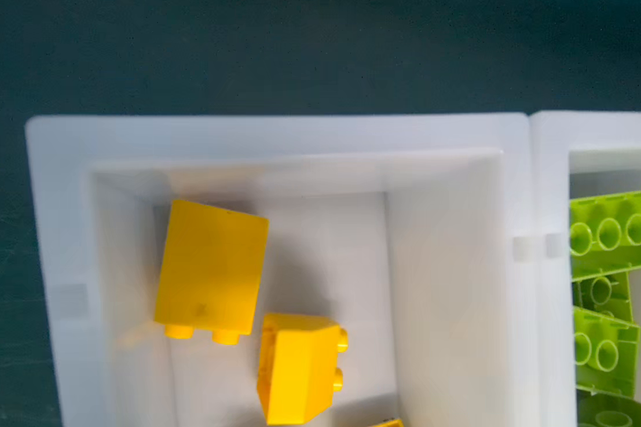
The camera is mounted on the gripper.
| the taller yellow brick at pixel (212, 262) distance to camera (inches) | 5 |
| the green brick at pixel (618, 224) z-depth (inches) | 6 |
